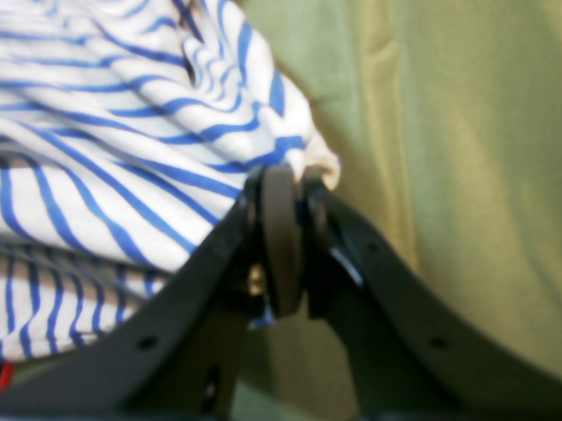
Question: What's the camera depth reading for the spot at pixel (516, 229)?
Answer: From the lens, the spot at pixel (516, 229) is about 140 mm away.

Question: From this vantage point, how far off is the spot at pixel (471, 78)?
Answer: In this image, the depth of the spot at pixel (471, 78) is roughly 164 mm.

Question: How far is the spot at pixel (560, 265) from the spot at pixel (471, 78)?
Answer: A string stretched from the spot at pixel (560, 265) to the spot at pixel (471, 78) would measure 90 mm.

Question: Give me the range from the camera to the spot at pixel (415, 224).
Answer: From the lens, the spot at pixel (415, 224) is about 156 mm away.

Question: Give me the range from the camera to the spot at pixel (329, 413).
Answer: Along the camera's viewing axis, the spot at pixel (329, 413) is 144 mm out.

